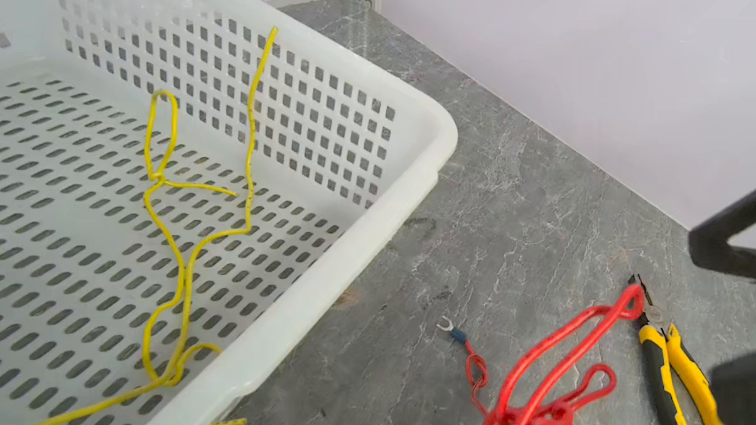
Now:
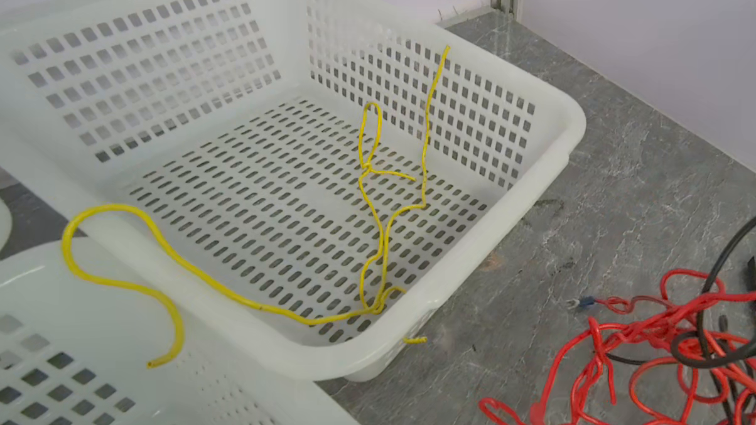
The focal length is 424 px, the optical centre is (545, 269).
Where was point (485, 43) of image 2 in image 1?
[334, 31]
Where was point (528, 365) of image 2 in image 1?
[396, 424]
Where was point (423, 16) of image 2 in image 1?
out of view
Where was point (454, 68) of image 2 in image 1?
[286, 56]
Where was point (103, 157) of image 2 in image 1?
out of view
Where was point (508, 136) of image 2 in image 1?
[362, 144]
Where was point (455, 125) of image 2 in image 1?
[291, 127]
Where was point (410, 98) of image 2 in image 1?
[225, 90]
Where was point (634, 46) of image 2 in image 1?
[507, 53]
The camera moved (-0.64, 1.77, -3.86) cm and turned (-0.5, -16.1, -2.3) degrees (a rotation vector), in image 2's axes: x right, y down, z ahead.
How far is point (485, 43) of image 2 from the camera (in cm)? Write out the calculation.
Match in image 1: (334, 31)
Lens distortion: small, but non-square pixels can throw off triangulation
Depth ≈ 55.5 cm
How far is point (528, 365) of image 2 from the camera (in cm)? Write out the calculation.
Match in image 1: (396, 424)
Lens distortion: small, but non-square pixels can throw off triangulation
Depth ≈ 31.2 cm
